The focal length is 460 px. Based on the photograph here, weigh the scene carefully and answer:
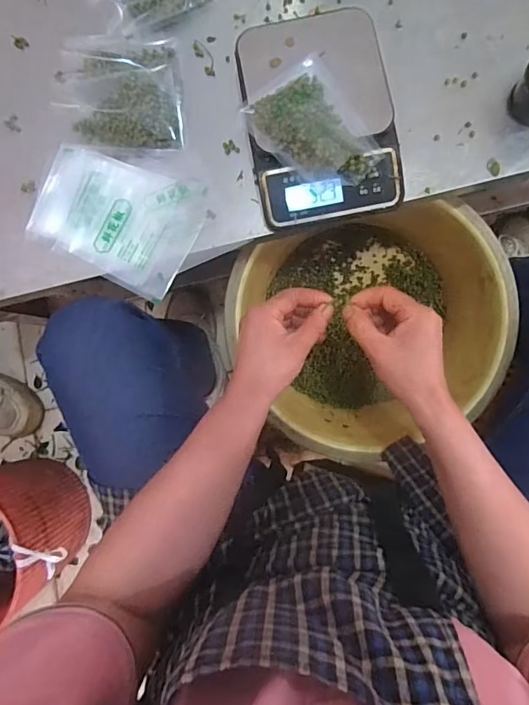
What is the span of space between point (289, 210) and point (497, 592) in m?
0.396

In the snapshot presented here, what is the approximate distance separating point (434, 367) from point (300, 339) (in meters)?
0.122

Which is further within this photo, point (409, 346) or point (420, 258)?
point (420, 258)

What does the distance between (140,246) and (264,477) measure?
0.334 m

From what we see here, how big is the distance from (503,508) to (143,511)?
0.293 meters

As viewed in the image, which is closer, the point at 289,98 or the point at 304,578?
the point at 304,578

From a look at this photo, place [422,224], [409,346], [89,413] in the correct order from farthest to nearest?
1. [422,224]
2. [89,413]
3. [409,346]

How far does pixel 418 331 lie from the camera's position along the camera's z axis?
402 mm

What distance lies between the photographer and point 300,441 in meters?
0.614

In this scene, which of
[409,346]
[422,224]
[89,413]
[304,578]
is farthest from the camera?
[422,224]

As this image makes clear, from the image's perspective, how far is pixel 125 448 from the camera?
469mm

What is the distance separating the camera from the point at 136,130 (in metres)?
0.509

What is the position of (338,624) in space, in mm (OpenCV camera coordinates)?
(45, 162, 288)

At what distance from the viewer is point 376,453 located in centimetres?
60.8

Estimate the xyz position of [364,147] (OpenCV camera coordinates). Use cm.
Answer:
(9.7, -20.1, 43.0)

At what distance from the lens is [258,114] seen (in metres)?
0.453

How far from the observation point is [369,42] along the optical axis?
45.9 cm

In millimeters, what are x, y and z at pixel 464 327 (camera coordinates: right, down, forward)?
(297, -38, 668)

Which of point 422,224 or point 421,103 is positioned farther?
point 422,224

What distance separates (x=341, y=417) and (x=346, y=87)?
1.445 ft

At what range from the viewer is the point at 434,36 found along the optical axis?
0.501 meters

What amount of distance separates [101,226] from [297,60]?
0.279 meters

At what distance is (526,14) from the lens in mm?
493
